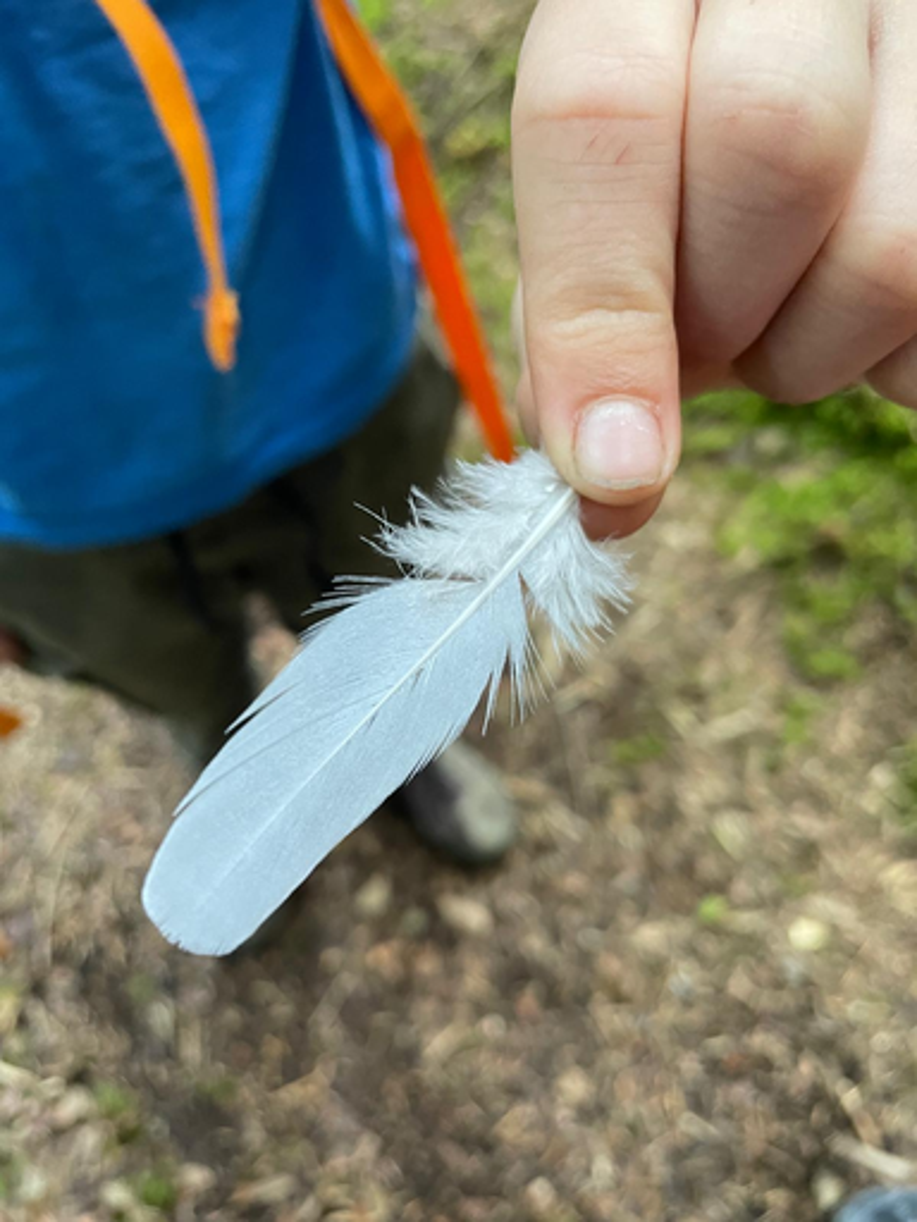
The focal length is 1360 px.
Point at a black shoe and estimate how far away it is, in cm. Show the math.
Pixel: (459, 807)
Edges: (423, 769), (505, 853)
Size in the image = √((505 - 423)² + (853 - 769)²) = 117 px
True size ≈ 8.0 cm
Distance from the camera = focal length × true size / size in the image = 1360 × 8.0 / 117 = 93.0 cm
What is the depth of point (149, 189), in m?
0.586
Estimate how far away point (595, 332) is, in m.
0.469
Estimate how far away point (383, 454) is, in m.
0.787
